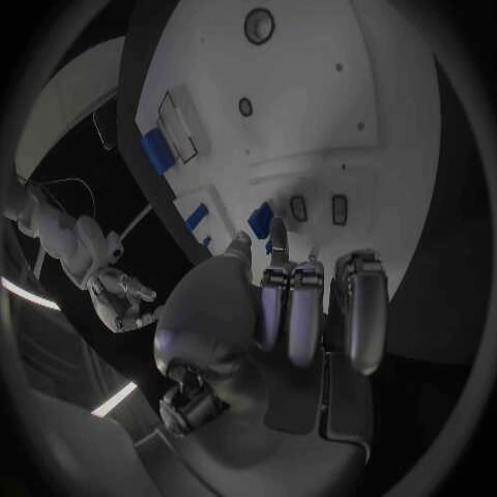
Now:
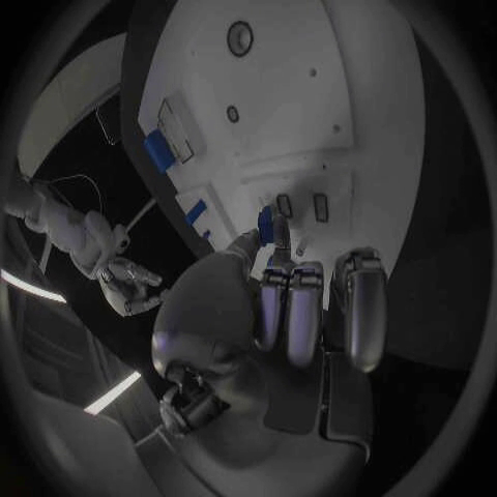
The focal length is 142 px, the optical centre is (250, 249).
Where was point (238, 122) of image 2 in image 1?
[251, 116]
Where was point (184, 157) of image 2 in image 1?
[186, 157]
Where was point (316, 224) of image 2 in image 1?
[333, 227]
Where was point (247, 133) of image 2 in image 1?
[261, 128]
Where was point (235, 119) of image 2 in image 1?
[248, 113]
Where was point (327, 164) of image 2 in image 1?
[347, 163]
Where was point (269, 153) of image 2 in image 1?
[285, 151]
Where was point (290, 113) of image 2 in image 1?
[312, 107]
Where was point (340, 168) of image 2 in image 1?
[360, 168]
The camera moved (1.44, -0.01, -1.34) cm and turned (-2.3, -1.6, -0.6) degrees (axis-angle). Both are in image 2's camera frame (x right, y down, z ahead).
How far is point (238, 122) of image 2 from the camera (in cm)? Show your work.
Same point in image 1: (251, 116)
Lens distortion: too large to triangulate
Depth by eye ≈ 10.3 cm
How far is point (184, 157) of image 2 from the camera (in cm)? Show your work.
Same point in image 1: (186, 157)
Lens distortion: too large to triangulate
Depth by eye ≈ 15.9 cm
